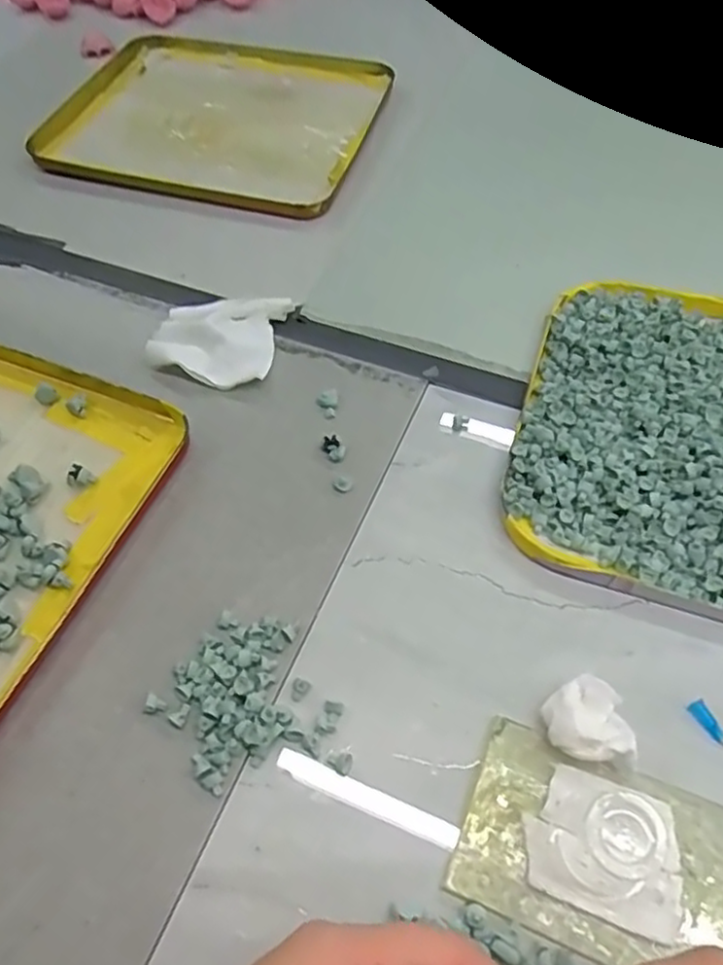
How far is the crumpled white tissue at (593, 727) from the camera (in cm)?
28.5
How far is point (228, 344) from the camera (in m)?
0.42
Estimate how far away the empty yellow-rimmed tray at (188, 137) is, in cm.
54.9
